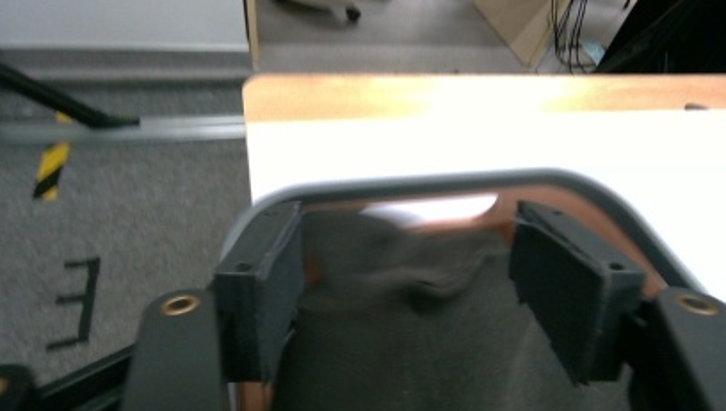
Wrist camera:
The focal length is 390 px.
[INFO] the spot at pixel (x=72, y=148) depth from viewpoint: 103.8 centimetres.
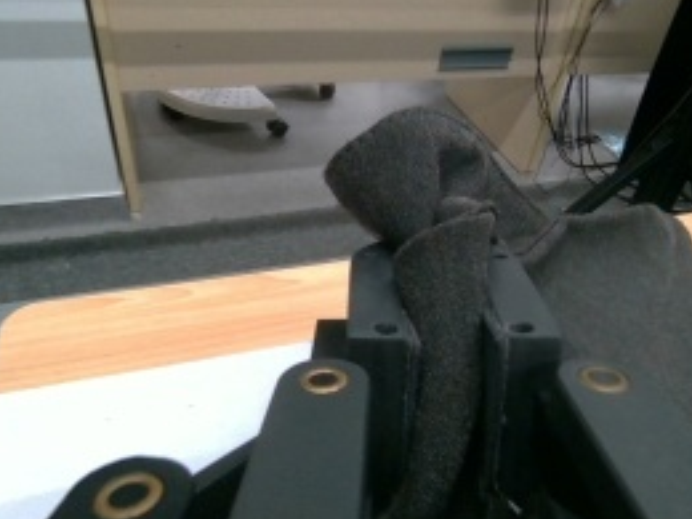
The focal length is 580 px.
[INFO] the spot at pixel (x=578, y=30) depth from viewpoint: 150.9 centimetres.
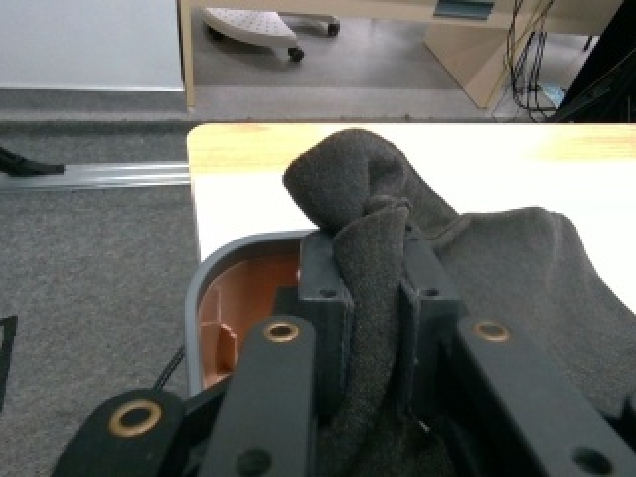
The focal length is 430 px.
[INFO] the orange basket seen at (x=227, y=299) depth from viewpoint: 19.7 centimetres.
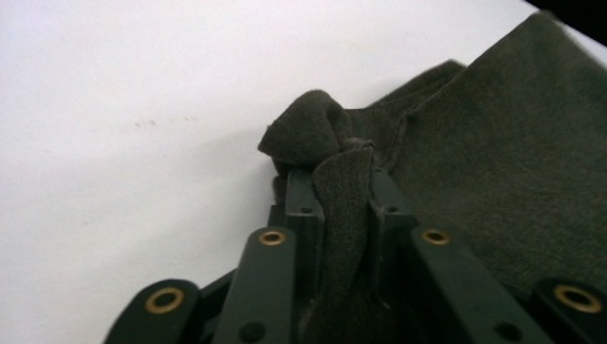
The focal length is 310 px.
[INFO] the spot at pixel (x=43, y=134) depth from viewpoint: 12.7 centimetres.
